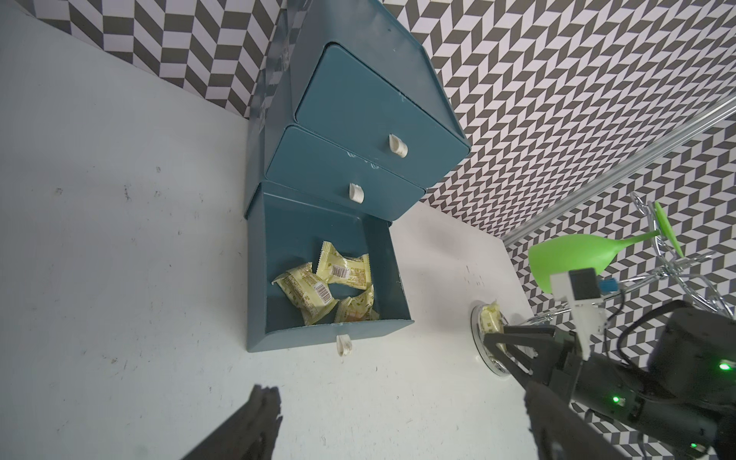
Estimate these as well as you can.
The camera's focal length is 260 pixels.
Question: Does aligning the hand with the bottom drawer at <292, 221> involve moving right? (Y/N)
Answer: N

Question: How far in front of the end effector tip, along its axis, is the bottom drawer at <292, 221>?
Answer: 29.0 cm

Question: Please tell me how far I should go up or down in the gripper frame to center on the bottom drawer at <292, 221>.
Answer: down 5.7 cm

